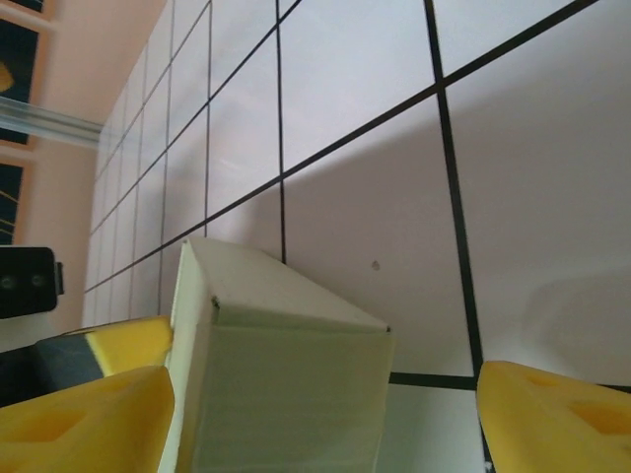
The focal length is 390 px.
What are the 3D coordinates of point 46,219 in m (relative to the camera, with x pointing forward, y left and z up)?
(0.707, 0.492, 0.039)

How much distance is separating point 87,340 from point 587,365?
0.20 meters

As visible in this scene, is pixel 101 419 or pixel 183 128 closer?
pixel 101 419

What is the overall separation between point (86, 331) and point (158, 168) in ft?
0.80

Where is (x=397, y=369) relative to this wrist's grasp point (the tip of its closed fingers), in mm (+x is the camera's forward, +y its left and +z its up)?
(45, -27, -11)

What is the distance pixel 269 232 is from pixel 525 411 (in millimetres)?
162

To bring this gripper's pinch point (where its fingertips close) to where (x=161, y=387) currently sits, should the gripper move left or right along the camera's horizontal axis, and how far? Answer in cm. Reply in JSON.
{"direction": "left", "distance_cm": 3.7}

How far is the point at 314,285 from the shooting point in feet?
0.53

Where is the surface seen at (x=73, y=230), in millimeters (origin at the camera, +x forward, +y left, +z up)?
(725, 454, 20)

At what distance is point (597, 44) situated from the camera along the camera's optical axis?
0.10 metres

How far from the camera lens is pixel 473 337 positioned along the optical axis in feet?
0.39

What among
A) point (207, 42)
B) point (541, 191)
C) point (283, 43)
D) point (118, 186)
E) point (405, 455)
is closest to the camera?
point (541, 191)

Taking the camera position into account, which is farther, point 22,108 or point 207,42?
point 22,108

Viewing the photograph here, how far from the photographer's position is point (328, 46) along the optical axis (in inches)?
7.56

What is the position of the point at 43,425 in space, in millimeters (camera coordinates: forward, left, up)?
(71, 50, -34)

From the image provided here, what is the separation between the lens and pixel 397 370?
0.14 metres

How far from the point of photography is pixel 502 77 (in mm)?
120

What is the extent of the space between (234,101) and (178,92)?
13.5cm

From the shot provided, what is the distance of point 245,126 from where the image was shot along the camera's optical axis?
25.3 cm

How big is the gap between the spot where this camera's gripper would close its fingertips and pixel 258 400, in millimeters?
17

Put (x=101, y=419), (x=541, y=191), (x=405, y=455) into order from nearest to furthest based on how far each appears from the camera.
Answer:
1. (x=101, y=419)
2. (x=541, y=191)
3. (x=405, y=455)

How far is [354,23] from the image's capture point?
17.9 centimetres

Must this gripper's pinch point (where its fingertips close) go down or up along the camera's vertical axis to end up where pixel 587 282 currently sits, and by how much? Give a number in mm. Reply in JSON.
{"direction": "up", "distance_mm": 24}

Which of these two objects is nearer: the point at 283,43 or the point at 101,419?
the point at 101,419

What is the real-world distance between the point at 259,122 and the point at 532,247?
7.03 inches

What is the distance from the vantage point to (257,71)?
9.81 inches

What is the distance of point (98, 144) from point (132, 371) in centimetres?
83.2
